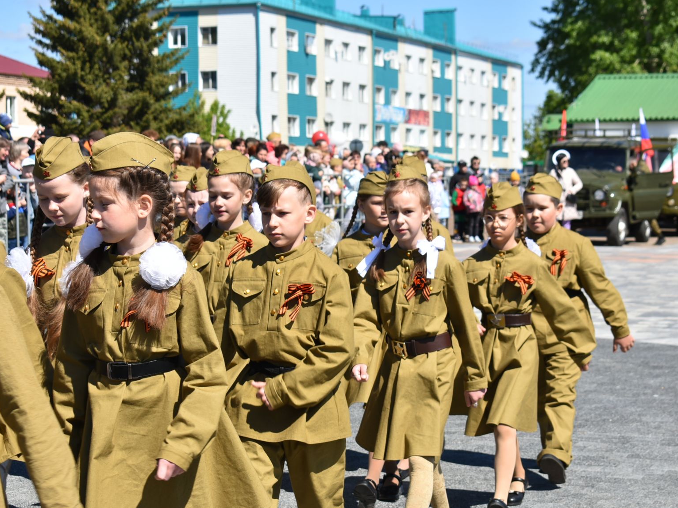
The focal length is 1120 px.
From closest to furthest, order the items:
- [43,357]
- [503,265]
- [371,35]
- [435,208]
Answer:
[43,357]
[503,265]
[435,208]
[371,35]

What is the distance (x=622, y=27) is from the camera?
5863 cm

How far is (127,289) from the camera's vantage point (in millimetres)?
3675

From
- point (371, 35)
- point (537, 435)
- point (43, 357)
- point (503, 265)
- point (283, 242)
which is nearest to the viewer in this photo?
point (43, 357)

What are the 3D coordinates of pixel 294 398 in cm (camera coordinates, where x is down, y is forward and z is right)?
(59, 458, -18)

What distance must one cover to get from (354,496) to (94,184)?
134 inches

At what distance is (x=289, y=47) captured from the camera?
68123 millimetres

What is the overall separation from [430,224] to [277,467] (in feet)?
5.67

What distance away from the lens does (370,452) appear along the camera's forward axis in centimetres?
588

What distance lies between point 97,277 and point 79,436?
0.55 meters

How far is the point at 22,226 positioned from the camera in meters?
11.9

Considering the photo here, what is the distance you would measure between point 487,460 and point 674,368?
3827 mm

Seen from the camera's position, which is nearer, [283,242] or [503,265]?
[283,242]

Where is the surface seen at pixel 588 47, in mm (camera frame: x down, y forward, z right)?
(-10911, 59250, 13155)

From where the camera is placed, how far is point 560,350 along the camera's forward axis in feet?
22.6

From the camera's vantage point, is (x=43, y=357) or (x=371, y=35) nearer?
(x=43, y=357)

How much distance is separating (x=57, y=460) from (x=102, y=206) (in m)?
0.94

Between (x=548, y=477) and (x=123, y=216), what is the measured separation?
405cm

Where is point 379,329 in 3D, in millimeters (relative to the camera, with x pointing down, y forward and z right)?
(384, 5675, 205)

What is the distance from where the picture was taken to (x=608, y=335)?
514 inches

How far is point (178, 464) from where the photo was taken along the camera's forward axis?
11.4 ft

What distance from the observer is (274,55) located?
66.5m

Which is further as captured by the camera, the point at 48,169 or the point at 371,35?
the point at 371,35
